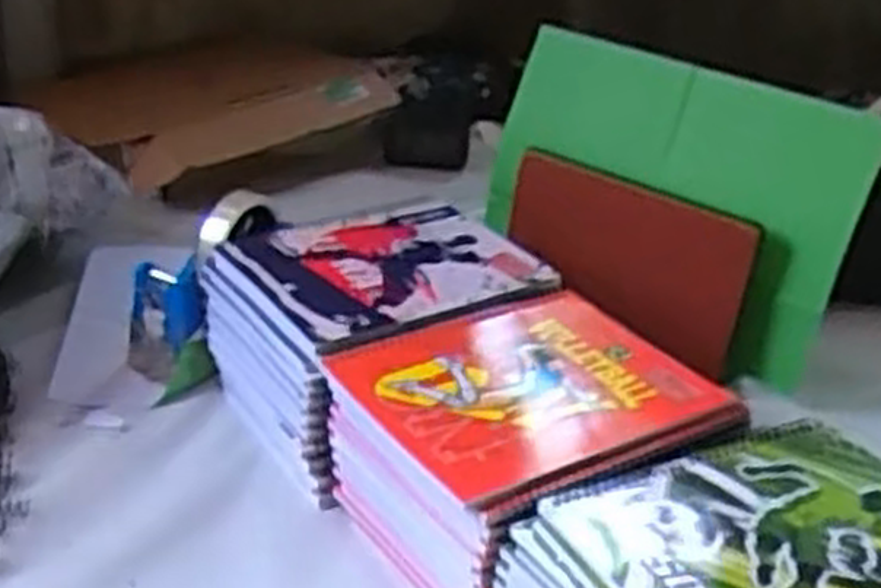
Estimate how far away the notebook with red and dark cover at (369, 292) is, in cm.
81.5
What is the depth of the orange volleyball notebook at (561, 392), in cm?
68.6
